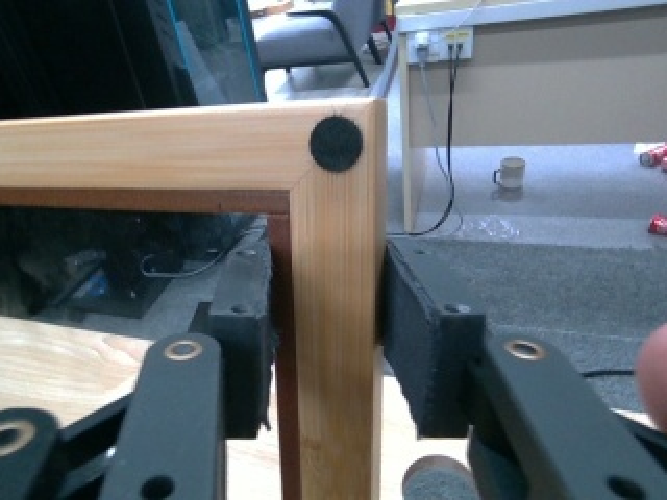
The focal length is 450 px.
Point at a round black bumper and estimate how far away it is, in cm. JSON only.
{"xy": [334, 144], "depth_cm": 8.3}
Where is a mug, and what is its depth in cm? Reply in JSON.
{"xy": [509, 173], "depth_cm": 172.8}
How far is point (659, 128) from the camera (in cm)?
121.5
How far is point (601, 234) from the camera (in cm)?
145.4
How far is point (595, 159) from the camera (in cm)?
180.9
